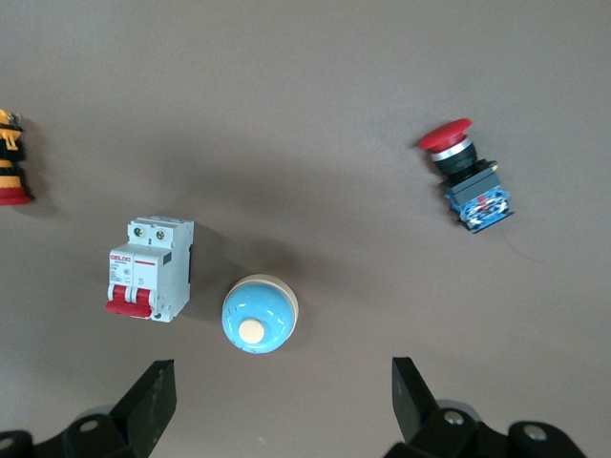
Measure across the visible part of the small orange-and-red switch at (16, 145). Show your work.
Actual size ≈ 7.5 cm
Edges: (16, 114), (16, 204)
Apparent size = 204 − 114 = 90 px
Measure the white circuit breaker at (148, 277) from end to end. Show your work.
Actual size ≈ 7.9 cm
Edges: (146, 319), (153, 217)
Apparent size = √((153 − 146)² + (319 − 217)²) = 102 px
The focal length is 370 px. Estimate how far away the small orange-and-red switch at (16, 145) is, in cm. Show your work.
Depth = focal length × actual size ÷ apparent size = 370 × 7.5 ÷ 90 = 30.8 cm
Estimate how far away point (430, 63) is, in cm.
27.2
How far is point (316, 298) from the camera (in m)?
0.317
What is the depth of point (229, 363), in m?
0.336
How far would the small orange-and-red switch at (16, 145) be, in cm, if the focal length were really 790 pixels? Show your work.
Depth = focal length × actual size ÷ apparent size = 790 × 7.5 ÷ 90 = 65.8 cm
